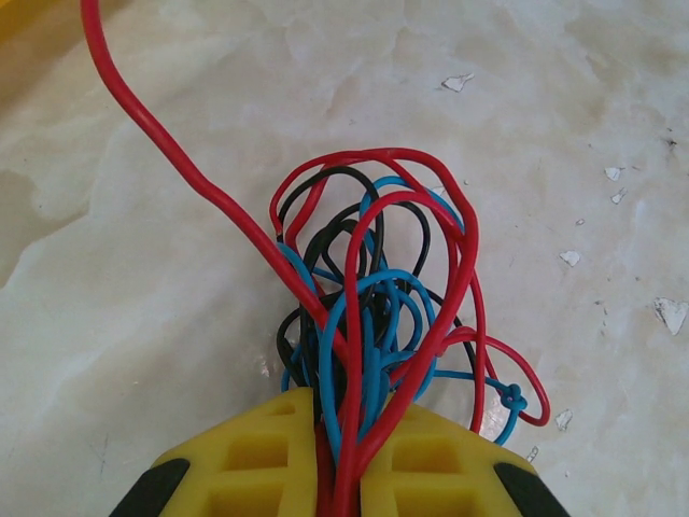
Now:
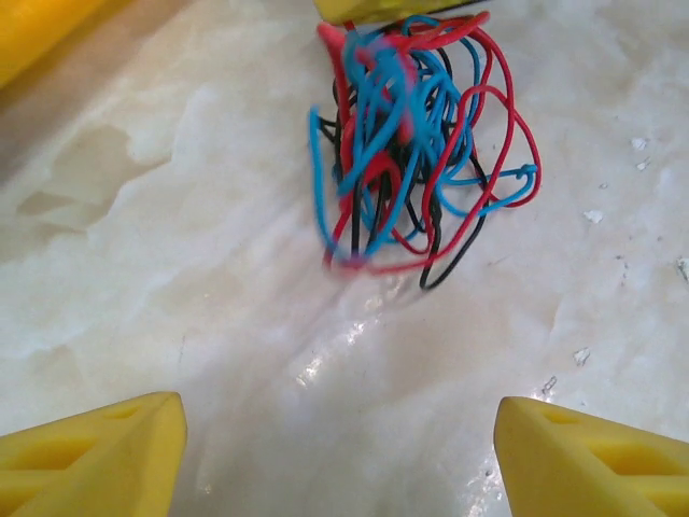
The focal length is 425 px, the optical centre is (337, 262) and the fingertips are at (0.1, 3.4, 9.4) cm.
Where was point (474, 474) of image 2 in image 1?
out of view
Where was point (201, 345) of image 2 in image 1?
[127, 447]
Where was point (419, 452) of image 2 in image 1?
out of view
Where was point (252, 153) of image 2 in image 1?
[188, 200]
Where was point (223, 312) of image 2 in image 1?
[155, 404]
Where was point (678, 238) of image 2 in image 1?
[656, 276]
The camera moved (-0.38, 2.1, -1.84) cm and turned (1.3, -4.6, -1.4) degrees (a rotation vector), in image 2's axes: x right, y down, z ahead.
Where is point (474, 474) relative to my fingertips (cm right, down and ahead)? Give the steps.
Match in image 1: out of view, so can't triangulate
Depth ≈ 11.9 cm
Right of the camera = (x − centre x) × depth / focal length = (474 − 337) × 11.9 / 425 = 3.8 cm
Down from the camera = (y − centre y) × depth / focal length = (474 − 262) × 11.9 / 425 = 5.9 cm
Offset = (right, down, depth) − fingertips = (3.8, 5.9, 11.9) − (0.1, 3.4, 9.4) = (3.7, 2.5, 2.5) cm
Between the fingers? no
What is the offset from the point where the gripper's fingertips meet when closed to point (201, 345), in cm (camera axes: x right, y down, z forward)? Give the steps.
Match in image 1: (127, 447)
Lens distortion: small
Corrected for the turn = (127, 447) rotated by (-1.3, 4.6, 1.4) degrees = (162, 447)
Shift in y = 447 − 345 = 102 px
Pixels from centre = 447 − 262 = 185 px
Depth = (focal length × move down − pixels from centre × move ahead) / shift = (425 × 2.1 − 185 × (-1.84)) / 102 = (892.5 − (-340.4)) / 102 = 1232.9 / 102 = 12.1 cm
Right of the camera = (x − centre x) × depth / focal length = (201 − 337) × 12.1 / 425 = -3.9 cm
Down from the camera = (y − centre y) × depth / focal length = (345 − 262) × 12.1 / 425 = 2.4 cm
Offset = (right, down, depth) − fingertips = (-3.9, 2.4, 12.1) − (0.1, 3.4, 9.4) = (-4.0, -1.0, 2.7) cm
Between the fingers? no
